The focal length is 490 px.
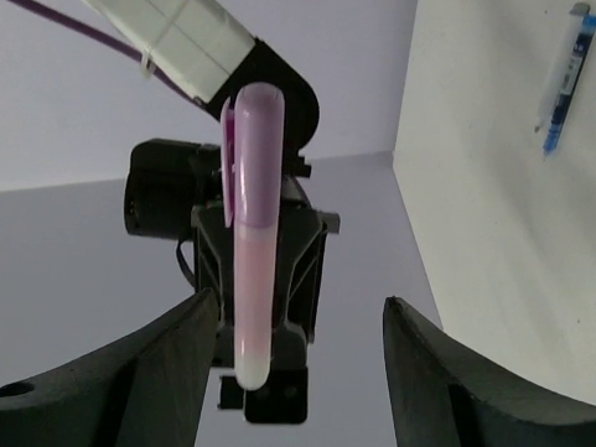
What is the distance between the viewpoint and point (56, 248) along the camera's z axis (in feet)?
3.018

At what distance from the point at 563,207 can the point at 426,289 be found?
1.474 ft

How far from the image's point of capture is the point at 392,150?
104.0cm

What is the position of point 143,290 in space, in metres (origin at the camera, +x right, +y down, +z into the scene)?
(-0.271, 0.118, 0.855)

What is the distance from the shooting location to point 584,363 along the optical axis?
15.54 inches

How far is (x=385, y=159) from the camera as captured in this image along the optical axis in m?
1.033

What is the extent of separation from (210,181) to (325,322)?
0.520m

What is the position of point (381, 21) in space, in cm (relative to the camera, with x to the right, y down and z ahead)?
(13.9, -33.5, 81.8)

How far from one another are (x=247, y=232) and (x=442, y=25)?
0.596 m

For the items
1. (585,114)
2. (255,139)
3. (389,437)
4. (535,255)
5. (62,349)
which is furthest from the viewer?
(62,349)

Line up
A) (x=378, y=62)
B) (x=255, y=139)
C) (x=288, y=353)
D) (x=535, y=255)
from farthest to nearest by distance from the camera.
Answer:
(x=378, y=62) > (x=535, y=255) > (x=288, y=353) > (x=255, y=139)

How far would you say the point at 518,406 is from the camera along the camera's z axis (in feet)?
0.220

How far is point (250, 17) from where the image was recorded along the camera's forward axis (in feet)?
2.610

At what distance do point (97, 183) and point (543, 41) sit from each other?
870mm

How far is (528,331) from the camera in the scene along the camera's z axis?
485 mm

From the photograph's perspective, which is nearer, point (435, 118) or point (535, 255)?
point (535, 255)

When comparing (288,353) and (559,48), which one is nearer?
(288,353)

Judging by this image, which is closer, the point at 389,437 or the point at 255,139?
the point at 255,139

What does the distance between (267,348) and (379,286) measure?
2.240ft

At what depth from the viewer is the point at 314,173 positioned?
1021 mm

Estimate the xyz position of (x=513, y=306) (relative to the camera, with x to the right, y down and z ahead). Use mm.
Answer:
(235, 91, 514)

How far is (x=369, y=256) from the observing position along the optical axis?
2.910 feet

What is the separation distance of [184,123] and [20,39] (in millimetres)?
283
